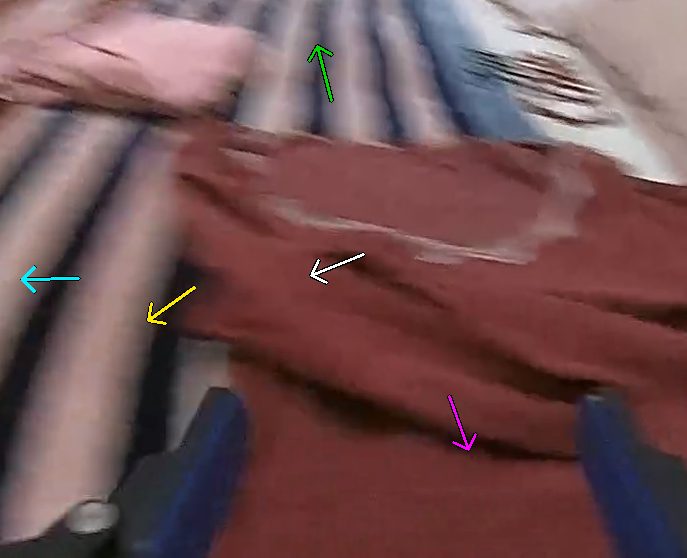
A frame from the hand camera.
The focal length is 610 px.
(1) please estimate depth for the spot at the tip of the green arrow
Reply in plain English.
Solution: Approximately 25.6 inches.
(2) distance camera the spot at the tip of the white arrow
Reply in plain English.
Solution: Roughly 12.0 inches from the viewpoint.
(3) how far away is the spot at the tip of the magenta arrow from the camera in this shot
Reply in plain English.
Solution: Roughly 9.4 inches from the viewpoint.
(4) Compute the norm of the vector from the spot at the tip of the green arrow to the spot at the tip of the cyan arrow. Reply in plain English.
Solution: It's about 18.3 inches.
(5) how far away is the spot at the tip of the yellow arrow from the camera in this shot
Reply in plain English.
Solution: Around 11.3 inches.
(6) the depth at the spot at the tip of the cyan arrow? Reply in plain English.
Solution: 11.6 inches.
